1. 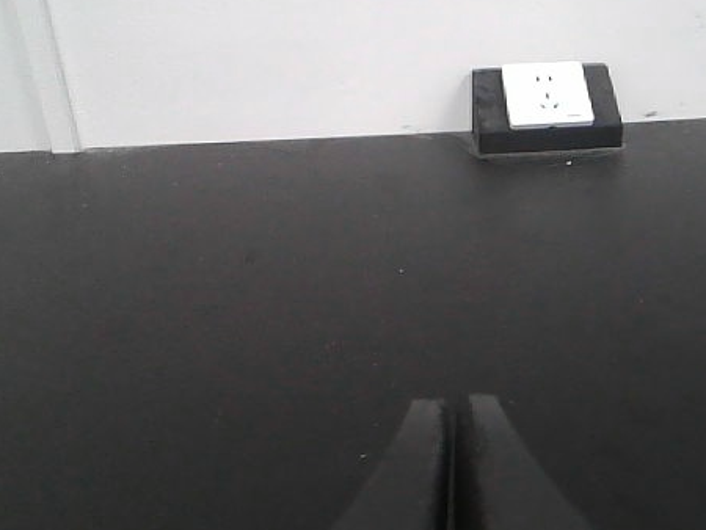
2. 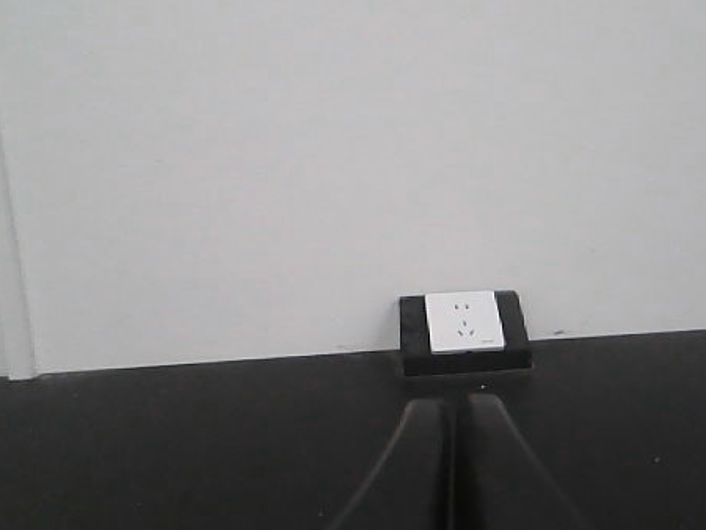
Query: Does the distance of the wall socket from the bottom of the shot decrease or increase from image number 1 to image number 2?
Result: Decrease.
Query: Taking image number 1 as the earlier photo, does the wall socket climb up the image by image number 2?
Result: No.
